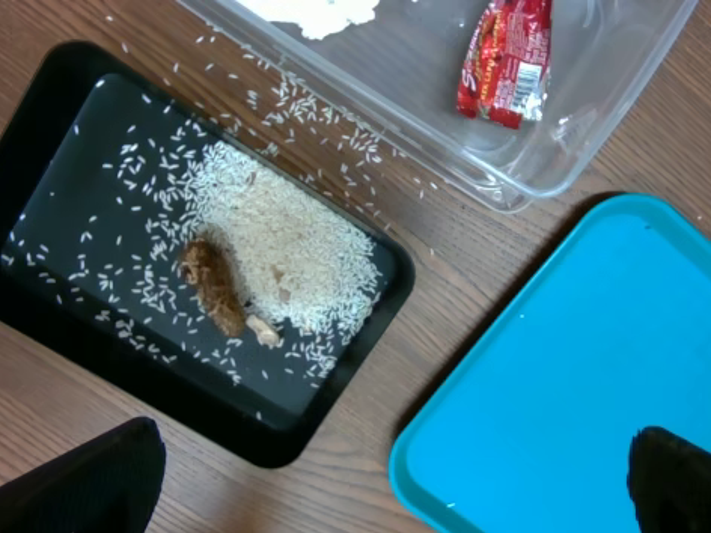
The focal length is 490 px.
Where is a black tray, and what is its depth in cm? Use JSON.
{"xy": [44, 185], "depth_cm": 33.9}
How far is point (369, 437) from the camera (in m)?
0.385
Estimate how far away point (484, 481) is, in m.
0.395
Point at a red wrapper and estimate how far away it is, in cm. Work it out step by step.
Position in the image: (509, 50)
Edge pixels: (469, 53), (547, 67)
Span in pixels = √((547 - 469)² + (67 - 53)²) = 79 px
Actual span ≈ 5.4 cm
Depth = focal length · actual span / span in pixels = 490 · 5.4 / 79 = 33.5 cm
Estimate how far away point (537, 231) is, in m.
0.369
